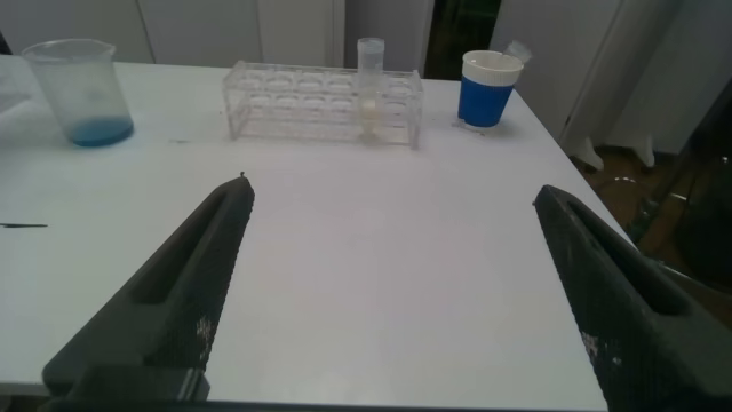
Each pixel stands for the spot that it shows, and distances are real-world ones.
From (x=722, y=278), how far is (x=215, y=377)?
1.657 meters

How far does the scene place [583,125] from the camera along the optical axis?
1.613 meters

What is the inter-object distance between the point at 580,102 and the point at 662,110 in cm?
55.3

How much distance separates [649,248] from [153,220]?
5.345 feet

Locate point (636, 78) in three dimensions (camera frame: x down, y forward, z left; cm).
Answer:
(-58.8, 164.1, -122.3)

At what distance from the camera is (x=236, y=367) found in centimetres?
25.2

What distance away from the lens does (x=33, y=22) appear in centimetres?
117.5

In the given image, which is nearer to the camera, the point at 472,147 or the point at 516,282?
the point at 516,282

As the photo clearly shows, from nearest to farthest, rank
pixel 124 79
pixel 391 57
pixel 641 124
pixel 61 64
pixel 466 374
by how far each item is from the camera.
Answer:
pixel 466 374
pixel 61 64
pixel 124 79
pixel 391 57
pixel 641 124

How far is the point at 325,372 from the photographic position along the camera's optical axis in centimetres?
25.3

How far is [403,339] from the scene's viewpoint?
27.4cm

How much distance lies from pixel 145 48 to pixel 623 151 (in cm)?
217.5

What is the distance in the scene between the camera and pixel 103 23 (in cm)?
123.1

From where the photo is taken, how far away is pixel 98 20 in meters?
1.223

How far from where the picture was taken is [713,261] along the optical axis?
124.8 cm

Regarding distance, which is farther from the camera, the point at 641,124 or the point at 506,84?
the point at 641,124

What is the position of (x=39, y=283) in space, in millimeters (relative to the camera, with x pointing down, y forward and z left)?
(59, 295, 260)
